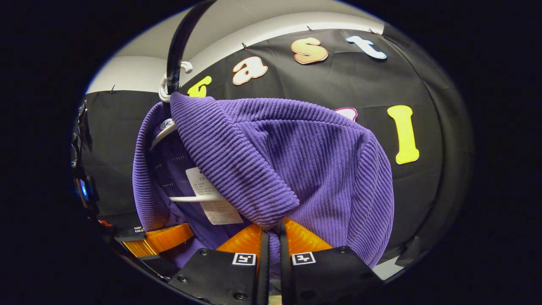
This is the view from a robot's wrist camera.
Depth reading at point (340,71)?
0.475 m.
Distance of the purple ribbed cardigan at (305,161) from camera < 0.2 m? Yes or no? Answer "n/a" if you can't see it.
Yes.
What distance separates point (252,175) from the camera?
0.087 m.
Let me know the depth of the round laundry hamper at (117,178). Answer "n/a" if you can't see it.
n/a
